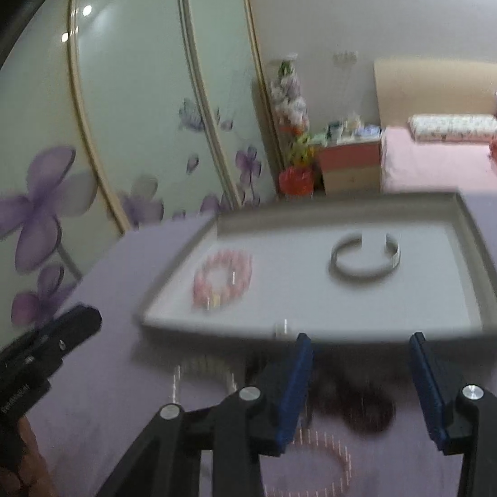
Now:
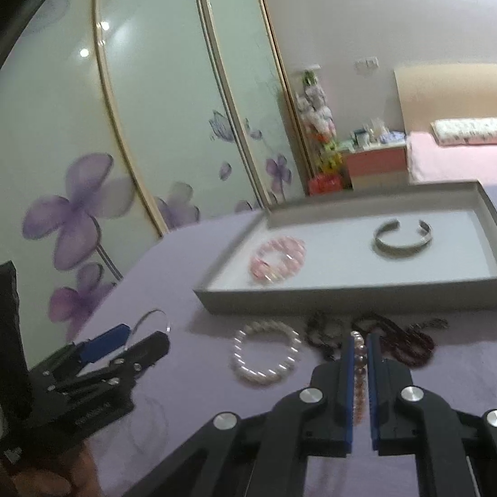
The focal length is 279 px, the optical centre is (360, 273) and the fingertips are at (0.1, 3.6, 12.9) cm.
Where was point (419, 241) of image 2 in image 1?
[384, 264]
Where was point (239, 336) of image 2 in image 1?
[177, 373]
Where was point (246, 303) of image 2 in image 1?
[184, 336]
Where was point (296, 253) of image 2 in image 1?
[242, 272]
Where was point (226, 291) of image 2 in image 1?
[164, 319]
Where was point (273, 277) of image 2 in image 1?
[215, 302]
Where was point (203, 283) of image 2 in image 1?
[142, 304]
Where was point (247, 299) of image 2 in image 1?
[185, 332]
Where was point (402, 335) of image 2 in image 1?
[356, 394]
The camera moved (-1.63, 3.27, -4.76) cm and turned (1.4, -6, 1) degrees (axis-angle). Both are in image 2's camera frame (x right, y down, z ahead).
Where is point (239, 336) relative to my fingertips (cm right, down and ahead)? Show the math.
Match in image 1: (177, 373)
Lens distortion: too large to triangulate
Estimated depth ≈ 24.2 cm
Right of the camera ≈ -11.5 cm
Down from the camera ≈ 6.0 cm
From the fingertips = (right, down, depth) − fingertips = (-11.5, 6.0, 24.2) − (0.1, 3.6, 12.9) = (-11.6, 2.4, 11.3) cm
Between the fingers? no
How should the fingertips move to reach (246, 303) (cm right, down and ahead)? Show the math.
Match in image 1: (184, 336)
Lens distortion: too large to triangulate
Estimated depth ≈ 25.7 cm
Right of the camera ≈ -11.3 cm
Down from the camera ≈ 3.0 cm
From the fingertips = (right, down, depth) − fingertips = (-11.3, 3.0, 25.7) − (0.1, 3.6, 12.9) = (-11.4, -0.6, 12.8) cm
Between the fingers? no
